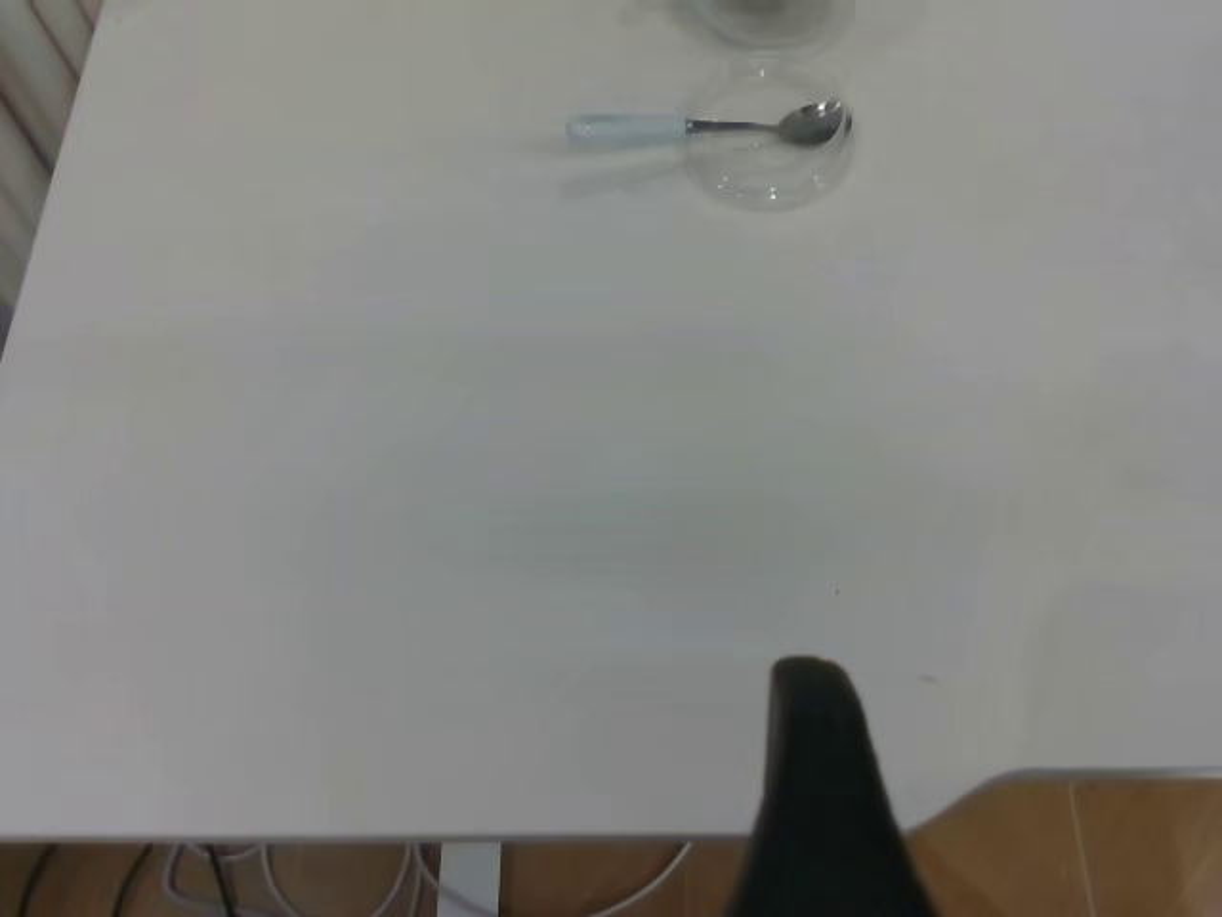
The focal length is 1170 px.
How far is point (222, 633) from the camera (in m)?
0.481
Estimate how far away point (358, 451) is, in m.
0.517
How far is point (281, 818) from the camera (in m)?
0.448
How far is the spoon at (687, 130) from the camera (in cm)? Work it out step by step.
Real size ≈ 14.0 cm
Opposite edges: (570, 138), (850, 121)
Size in pixels = √((850 - 570)² + (138 - 121)²) = 281 px
Depth = focal length × real size / size in pixels = 1170 × 14.0 / 281 = 58.3 cm
